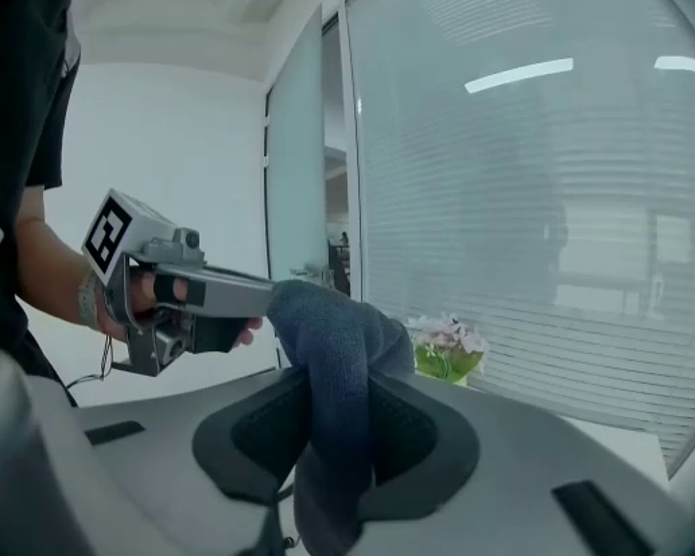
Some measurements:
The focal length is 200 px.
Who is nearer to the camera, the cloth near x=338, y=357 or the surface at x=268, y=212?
the cloth near x=338, y=357

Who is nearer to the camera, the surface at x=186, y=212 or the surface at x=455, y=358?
the surface at x=455, y=358

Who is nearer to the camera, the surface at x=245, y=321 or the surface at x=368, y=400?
the surface at x=368, y=400

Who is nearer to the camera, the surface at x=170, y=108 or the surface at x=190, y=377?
the surface at x=170, y=108

